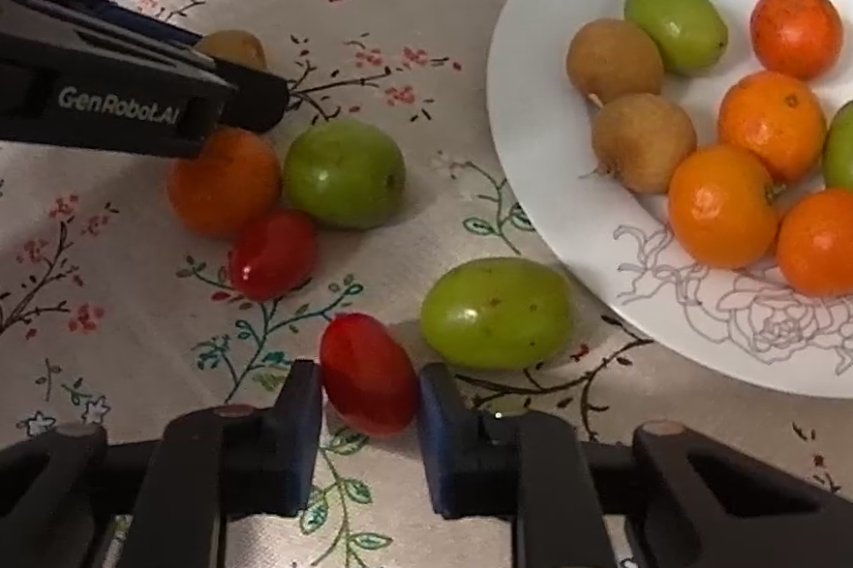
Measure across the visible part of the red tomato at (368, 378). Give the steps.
Real size ≈ 2.6 cm
Opposite edges: (349, 313), (386, 435)
Apparent size = sqrt((386 - 349)^2 + (435 - 313)^2) = 127 px
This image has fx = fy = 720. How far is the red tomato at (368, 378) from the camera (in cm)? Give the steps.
Depth = focal length * real size / apparent size = 720 * 2.6 / 127 = 14.7 cm
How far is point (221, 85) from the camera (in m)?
0.153
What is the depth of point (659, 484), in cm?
7.6
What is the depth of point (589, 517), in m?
0.069
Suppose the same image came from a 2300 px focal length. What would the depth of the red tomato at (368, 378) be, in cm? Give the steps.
Depth = focal length * real size / apparent size = 2300 * 2.6 / 127 = 47.1 cm
